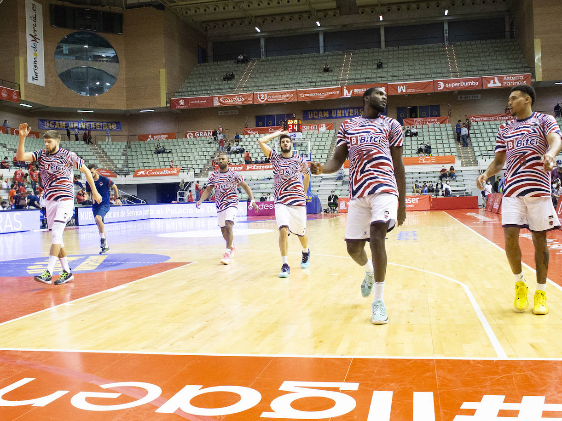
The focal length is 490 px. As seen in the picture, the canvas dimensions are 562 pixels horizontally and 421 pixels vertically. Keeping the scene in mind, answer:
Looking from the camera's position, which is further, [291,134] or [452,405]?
[291,134]

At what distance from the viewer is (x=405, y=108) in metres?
35.5

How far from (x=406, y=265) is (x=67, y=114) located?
3509 centimetres

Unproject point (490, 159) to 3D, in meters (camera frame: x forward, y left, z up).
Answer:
(28.41, -12.32, 2.99)

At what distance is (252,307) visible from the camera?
4.87 metres

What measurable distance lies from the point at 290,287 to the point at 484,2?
36.3m

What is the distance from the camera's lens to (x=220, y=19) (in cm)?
3793

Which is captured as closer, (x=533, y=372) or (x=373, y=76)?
(x=533, y=372)

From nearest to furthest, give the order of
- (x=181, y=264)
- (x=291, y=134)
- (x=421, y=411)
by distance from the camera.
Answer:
(x=421, y=411) < (x=181, y=264) < (x=291, y=134)

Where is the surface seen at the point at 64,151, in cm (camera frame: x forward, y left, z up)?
(686, 305, 83)

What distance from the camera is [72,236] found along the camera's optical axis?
15.3 metres

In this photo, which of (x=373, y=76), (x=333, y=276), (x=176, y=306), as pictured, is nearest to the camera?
(x=176, y=306)

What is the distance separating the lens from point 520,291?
432 centimetres

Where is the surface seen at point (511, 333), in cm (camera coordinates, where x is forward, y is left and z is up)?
(364, -173, -93)

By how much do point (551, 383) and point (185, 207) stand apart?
24.1 metres

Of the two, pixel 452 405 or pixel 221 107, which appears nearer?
pixel 452 405

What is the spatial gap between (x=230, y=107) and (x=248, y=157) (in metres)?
8.65

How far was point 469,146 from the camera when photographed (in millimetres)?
30387

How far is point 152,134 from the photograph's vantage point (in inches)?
1507

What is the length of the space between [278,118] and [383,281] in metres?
33.8

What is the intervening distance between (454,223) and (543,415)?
46.5ft

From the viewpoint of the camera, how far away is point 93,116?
37317 millimetres

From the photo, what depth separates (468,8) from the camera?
1398 inches
